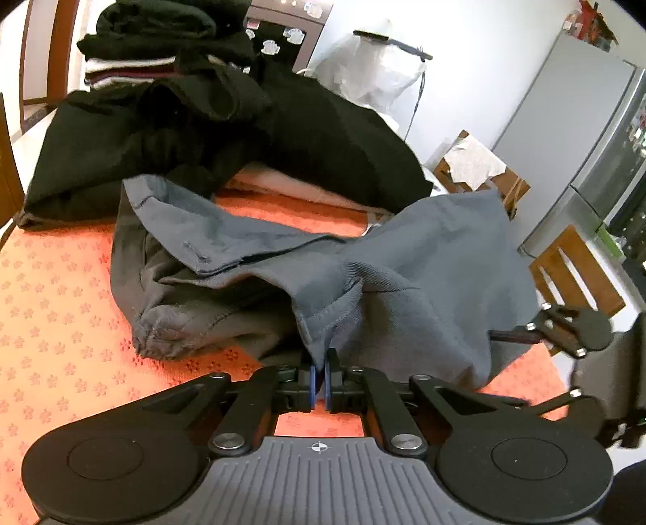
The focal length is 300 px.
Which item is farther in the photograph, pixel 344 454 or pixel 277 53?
pixel 277 53

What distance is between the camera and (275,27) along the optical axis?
603 millimetres

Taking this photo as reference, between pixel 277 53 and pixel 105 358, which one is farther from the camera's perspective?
pixel 277 53

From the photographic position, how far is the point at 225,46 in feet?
1.023

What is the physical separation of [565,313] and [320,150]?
32.9 cm

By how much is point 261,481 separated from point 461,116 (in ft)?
4.802

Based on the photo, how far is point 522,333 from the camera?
0.238m

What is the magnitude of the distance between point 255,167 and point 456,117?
1.195 m

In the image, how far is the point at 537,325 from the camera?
23.6 centimetres

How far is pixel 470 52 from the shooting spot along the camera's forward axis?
0.868 meters

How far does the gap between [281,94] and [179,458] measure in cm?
39.4

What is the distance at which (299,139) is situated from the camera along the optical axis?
1.030 feet

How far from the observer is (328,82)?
838 mm

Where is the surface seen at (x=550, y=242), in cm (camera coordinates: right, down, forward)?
(98.0, -16.1, 100.3)

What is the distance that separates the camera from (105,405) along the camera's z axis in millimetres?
165

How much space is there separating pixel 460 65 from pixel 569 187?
68.1 cm

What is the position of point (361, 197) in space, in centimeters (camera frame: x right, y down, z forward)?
(5.5, -10.9, 39.1)

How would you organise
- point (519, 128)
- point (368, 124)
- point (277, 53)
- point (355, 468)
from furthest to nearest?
point (519, 128), point (277, 53), point (368, 124), point (355, 468)

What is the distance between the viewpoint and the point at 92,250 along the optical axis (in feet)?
0.777

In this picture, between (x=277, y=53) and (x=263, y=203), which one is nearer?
(x=263, y=203)

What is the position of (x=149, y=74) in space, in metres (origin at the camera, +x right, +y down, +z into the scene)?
(-0.232, -0.280, 0.294)

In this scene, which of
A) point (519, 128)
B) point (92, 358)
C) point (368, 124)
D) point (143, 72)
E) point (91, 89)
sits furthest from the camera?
point (519, 128)

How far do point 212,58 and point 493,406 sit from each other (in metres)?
0.467
